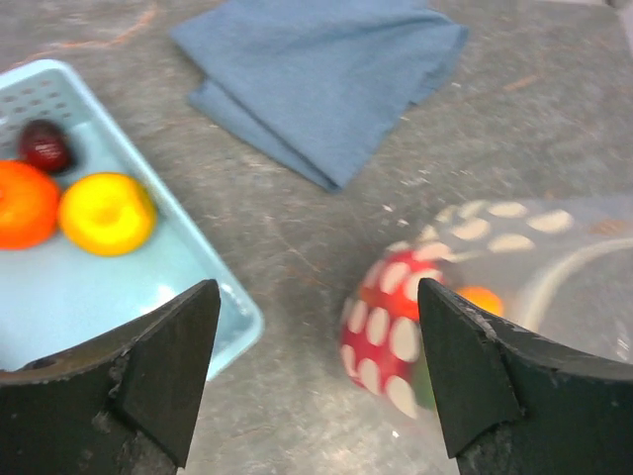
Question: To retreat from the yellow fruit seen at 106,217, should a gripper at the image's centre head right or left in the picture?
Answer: right

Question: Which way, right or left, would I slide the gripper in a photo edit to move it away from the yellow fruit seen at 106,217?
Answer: right

